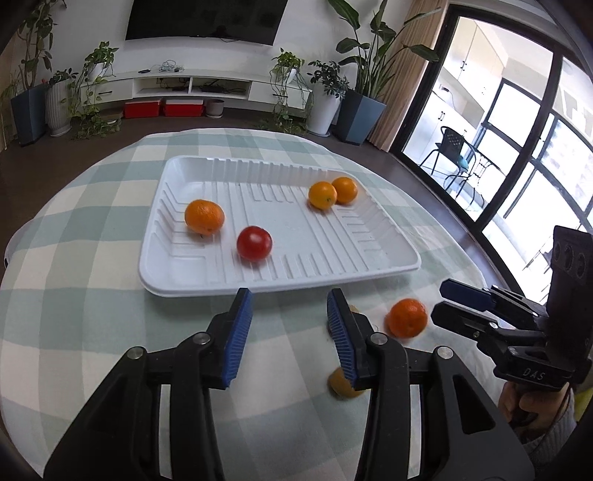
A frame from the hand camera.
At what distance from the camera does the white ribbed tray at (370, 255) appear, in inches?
Depth: 9.7 in.

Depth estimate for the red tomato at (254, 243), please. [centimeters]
About 18.2 cm.

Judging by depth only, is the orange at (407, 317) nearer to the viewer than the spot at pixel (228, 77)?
Yes

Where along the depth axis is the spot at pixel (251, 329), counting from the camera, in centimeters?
Roughly 15.5 cm.

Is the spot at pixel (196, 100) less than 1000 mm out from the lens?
No

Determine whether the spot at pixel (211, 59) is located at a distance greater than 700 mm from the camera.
Yes

